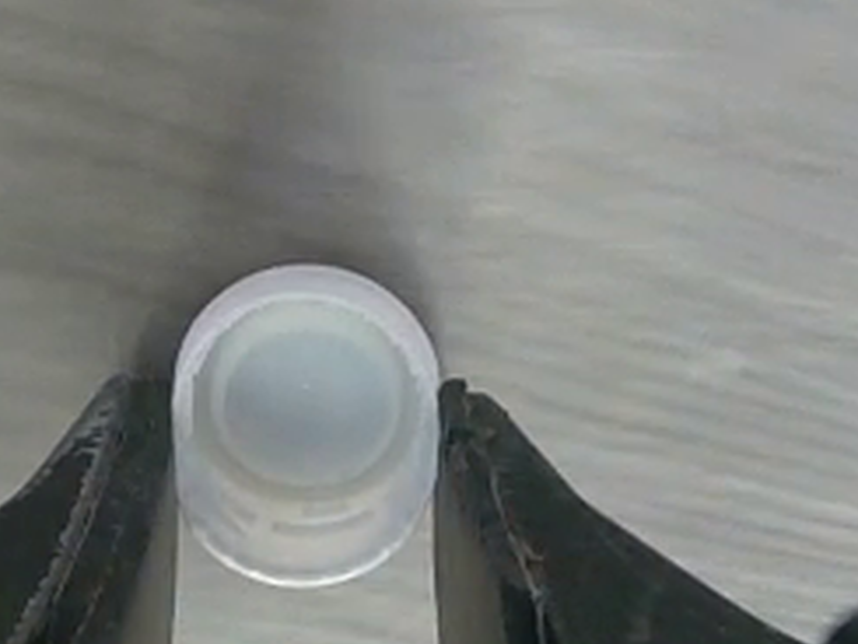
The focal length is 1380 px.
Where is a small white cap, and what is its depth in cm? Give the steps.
Pixel: (306, 414)
Endpoints: (304, 267), (304, 586)
Size in pixels = 586 - 267 = 319 px
Physical size ≈ 3.7 cm
Distance from the camera = focal length · physical size / size in pixels = 1380 · 3.7 / 319 = 16.0 cm
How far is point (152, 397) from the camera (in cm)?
14.0
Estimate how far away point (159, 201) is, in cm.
14.6
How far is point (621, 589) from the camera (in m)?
0.090
